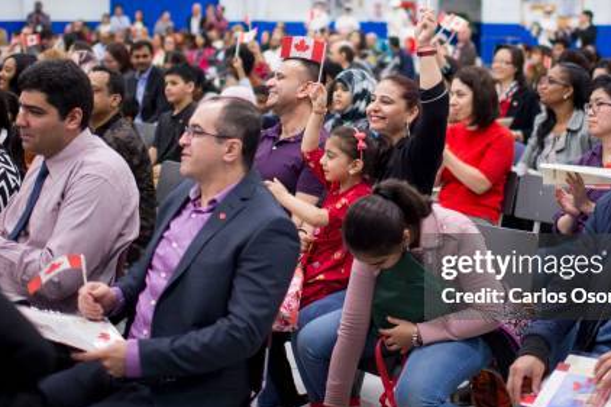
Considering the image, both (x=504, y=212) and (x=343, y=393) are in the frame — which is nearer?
(x=343, y=393)

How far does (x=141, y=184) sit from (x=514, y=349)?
2062mm

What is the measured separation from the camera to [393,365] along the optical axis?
3444mm

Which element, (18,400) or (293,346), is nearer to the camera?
(18,400)

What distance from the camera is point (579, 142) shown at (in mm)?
4933

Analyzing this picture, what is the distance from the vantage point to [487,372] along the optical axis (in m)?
3.90

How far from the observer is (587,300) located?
2744 millimetres

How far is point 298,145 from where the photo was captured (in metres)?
4.24

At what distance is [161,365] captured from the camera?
2517 millimetres

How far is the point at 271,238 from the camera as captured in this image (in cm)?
262

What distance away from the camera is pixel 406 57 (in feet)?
41.4

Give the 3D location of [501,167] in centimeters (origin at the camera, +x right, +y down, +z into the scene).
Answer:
(91, -17, 445)

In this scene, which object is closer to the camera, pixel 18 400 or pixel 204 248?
pixel 18 400

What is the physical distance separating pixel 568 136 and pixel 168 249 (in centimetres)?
280

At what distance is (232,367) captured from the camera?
8.80 feet

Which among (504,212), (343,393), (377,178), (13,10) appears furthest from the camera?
(13,10)

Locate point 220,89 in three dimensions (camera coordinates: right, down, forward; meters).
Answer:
(-0.86, -1.16, 9.85)

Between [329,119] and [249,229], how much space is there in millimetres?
2659

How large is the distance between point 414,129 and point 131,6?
16338 mm

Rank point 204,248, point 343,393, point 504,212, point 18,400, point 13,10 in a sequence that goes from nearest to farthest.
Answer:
point 18,400 < point 204,248 < point 343,393 < point 504,212 < point 13,10

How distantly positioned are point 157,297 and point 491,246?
124 centimetres

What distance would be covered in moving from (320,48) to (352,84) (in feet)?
1.89

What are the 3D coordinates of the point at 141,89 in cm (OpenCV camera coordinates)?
(-137, -96, 815)
